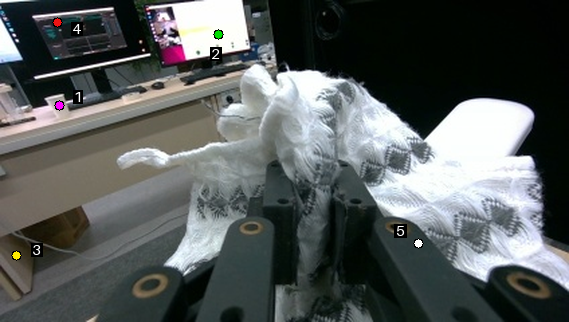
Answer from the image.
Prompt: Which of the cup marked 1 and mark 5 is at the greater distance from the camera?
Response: The cup marked 1.

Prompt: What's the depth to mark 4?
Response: About 1.48 metres.

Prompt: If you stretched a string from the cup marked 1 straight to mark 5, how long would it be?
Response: About 1.67 metres.

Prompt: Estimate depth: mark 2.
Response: About 1.90 metres.

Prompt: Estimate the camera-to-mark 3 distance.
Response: About 1.43 metres.

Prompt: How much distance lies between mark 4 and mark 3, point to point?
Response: About 1.19 metres.

